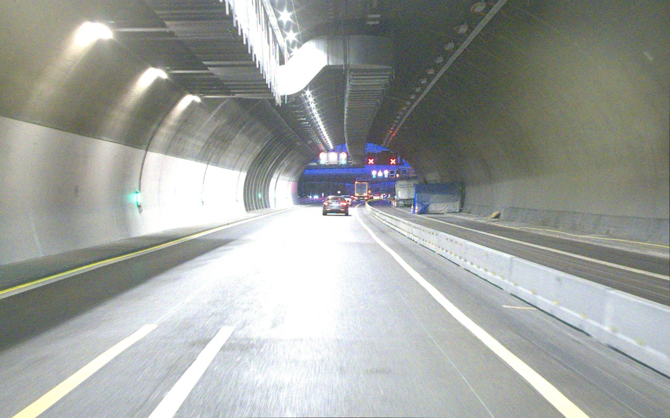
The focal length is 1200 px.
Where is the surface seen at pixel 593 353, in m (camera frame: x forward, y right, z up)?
(11.77, 2.56, -1.46)

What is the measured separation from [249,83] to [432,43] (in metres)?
13.8

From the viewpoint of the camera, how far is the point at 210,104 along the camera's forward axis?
47.1m

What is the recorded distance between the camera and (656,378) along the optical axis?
10.1m

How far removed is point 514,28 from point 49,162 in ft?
61.8

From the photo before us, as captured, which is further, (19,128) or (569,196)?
(569,196)

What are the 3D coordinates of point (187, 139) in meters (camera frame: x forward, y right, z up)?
(48.16, -5.83, 2.62)

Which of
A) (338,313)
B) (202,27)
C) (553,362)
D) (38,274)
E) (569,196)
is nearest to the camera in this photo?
(553,362)

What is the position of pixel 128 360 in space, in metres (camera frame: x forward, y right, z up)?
(11.14, -1.90, -1.44)

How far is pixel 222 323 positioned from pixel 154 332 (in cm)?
126

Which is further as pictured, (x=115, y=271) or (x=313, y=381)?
(x=115, y=271)

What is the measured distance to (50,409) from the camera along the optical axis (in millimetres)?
8558

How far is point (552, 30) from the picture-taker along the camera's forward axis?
37.9 m

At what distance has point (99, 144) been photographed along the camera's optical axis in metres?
32.5

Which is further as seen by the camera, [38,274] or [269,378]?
[38,274]

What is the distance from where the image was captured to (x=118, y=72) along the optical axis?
30.1 meters

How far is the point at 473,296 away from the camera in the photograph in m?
18.1

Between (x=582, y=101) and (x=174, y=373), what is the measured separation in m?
35.3

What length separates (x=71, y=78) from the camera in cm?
2647

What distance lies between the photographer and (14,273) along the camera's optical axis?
2226 centimetres

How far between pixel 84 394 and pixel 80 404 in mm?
429

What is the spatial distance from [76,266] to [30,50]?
15.2 feet

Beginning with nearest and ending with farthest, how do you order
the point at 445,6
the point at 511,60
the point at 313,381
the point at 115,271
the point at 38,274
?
the point at 313,381, the point at 38,274, the point at 115,271, the point at 445,6, the point at 511,60
